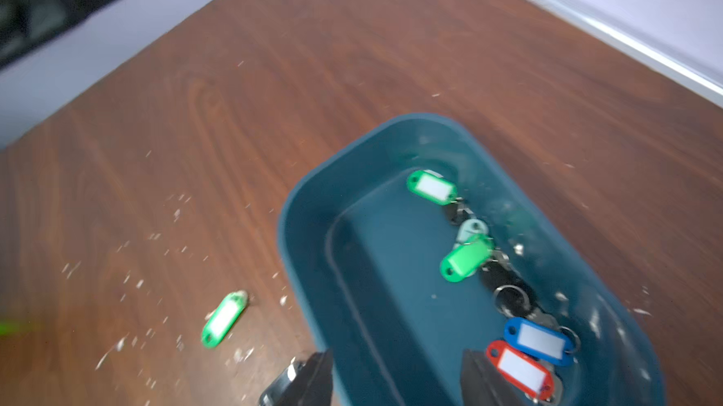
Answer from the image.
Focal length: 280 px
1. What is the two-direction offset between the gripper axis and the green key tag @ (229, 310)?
In the tool frame, pointing the fingers straight at the green key tag @ (229, 310) calls for a shift of 146 millimetres to the left and 104 millimetres down.
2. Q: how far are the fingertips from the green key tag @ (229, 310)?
221 millimetres from the fingertips.
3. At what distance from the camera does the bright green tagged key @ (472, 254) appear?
Roughly 235 millimetres.
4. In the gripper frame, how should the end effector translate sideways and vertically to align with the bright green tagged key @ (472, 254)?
You'd move 74 millimetres to the right and 47 millimetres down.
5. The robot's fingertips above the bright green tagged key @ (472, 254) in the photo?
No.
